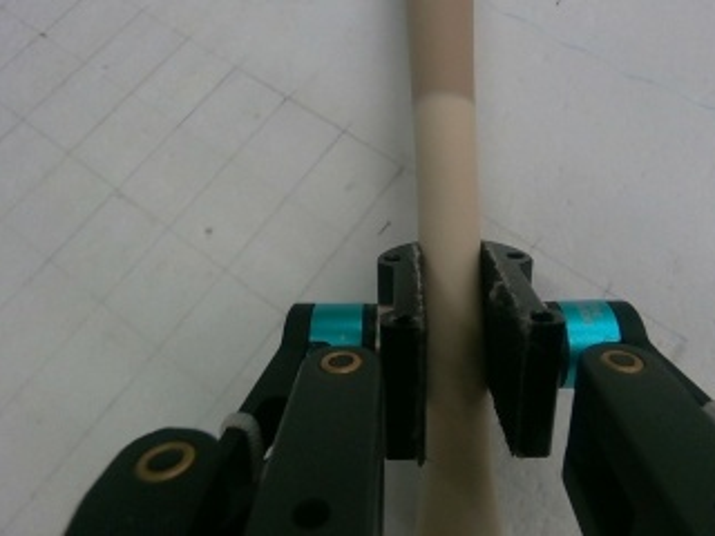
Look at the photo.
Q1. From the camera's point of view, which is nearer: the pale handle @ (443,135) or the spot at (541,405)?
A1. the spot at (541,405)

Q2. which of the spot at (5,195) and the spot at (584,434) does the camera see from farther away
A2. the spot at (5,195)

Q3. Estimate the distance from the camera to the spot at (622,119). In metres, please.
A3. 0.122 m

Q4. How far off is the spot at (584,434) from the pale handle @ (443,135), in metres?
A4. 0.058 m

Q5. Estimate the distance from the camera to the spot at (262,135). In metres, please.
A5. 0.133 m

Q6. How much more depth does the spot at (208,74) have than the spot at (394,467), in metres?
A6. 0.049 m

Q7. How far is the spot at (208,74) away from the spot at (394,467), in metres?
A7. 0.116 m

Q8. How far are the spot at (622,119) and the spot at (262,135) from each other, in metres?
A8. 0.096 m

